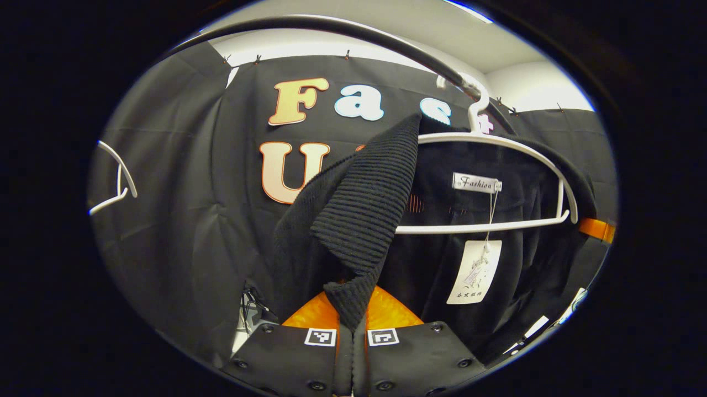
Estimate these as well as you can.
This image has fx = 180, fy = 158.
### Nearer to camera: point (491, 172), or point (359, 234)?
point (359, 234)

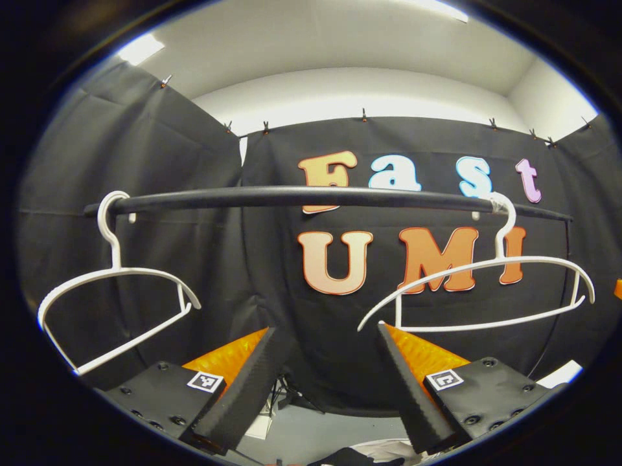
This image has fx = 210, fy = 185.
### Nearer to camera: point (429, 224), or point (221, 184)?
point (429, 224)

